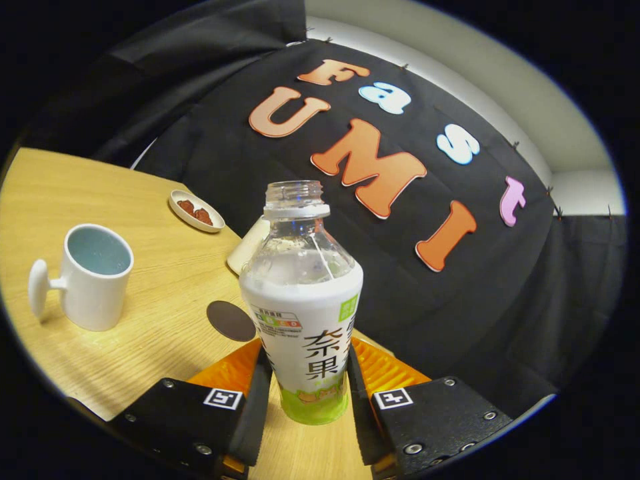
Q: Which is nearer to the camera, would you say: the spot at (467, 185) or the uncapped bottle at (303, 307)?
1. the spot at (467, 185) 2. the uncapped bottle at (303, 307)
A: 2.
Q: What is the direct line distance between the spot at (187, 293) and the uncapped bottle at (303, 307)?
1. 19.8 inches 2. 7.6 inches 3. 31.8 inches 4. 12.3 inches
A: 4.
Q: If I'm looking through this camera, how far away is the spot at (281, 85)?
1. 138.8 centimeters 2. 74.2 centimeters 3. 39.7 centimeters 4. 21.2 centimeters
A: 2.
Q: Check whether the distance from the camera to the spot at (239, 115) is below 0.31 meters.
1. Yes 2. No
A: 2.
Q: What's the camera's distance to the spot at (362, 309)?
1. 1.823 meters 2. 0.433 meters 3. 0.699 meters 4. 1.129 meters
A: 3.
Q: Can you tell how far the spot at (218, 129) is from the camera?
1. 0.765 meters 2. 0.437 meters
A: 1.
